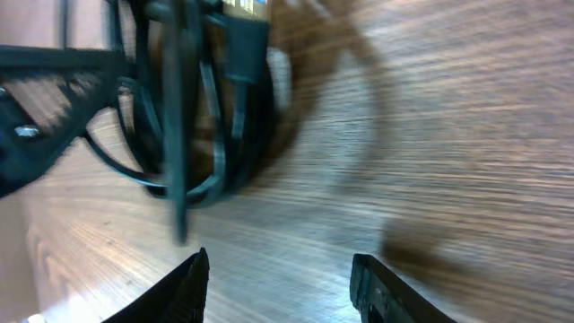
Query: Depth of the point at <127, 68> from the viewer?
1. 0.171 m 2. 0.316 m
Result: 1. 0.171 m
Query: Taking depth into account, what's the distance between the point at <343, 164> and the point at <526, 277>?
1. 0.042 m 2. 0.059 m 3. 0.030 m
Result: 2. 0.059 m
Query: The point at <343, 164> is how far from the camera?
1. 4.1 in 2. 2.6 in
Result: 1. 4.1 in
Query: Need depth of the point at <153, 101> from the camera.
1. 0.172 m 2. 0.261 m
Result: 1. 0.172 m
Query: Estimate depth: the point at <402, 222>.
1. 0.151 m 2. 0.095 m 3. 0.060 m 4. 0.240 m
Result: 2. 0.095 m
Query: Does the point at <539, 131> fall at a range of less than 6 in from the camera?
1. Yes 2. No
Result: 1. Yes
